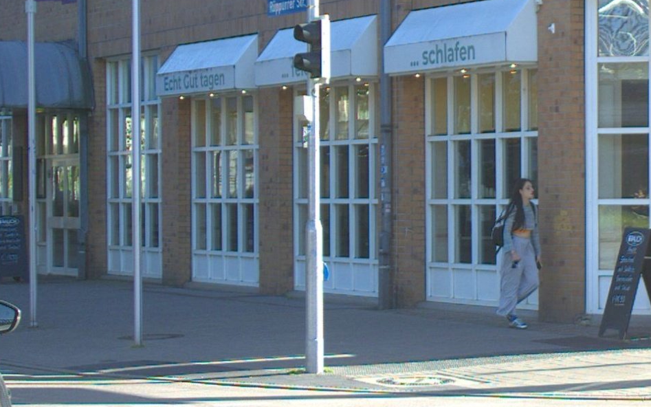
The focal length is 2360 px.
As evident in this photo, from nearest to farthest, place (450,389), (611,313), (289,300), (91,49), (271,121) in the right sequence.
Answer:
(450,389)
(611,313)
(289,300)
(271,121)
(91,49)

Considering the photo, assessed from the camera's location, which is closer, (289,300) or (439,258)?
(439,258)

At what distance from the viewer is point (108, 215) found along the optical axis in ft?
133

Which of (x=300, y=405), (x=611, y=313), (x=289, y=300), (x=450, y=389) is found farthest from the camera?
(x=289, y=300)

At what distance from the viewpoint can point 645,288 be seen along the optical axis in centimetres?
2452

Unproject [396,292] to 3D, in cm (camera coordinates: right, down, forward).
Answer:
(93, 117, 3105)

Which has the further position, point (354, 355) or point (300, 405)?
point (354, 355)

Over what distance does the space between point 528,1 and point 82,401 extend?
31.9ft

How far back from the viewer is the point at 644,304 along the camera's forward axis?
2456 centimetres

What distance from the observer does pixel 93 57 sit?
40.6m

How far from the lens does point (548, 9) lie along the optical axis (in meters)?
26.9

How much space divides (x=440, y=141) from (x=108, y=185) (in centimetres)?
1193

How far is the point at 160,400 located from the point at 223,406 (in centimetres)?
92

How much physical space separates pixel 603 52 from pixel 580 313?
2.93 metres

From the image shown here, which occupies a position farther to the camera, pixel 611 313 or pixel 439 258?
pixel 439 258

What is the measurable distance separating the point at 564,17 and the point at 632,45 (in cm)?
94

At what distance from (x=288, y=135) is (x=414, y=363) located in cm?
1095

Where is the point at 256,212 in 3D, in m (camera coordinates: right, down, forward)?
(-1.23, 0.16, 41.66)

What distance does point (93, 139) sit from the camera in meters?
42.2

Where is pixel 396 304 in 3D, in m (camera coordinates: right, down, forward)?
(0.92, 1.31, 30.70)

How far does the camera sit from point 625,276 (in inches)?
1036

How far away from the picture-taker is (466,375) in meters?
22.0

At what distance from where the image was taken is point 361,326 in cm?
2740
